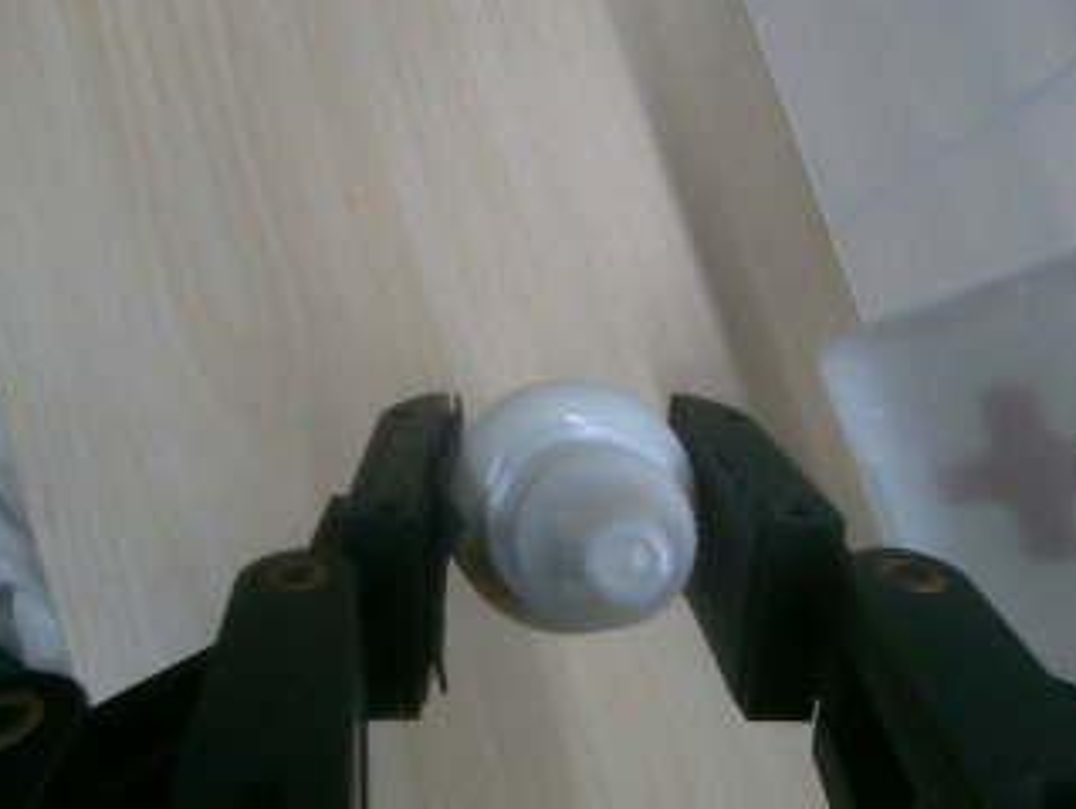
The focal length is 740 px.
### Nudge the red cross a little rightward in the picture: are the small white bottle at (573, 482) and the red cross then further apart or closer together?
further apart

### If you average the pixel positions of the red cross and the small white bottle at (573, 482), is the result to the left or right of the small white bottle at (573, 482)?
right

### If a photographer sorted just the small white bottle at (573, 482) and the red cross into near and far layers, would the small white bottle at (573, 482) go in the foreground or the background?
the foreground

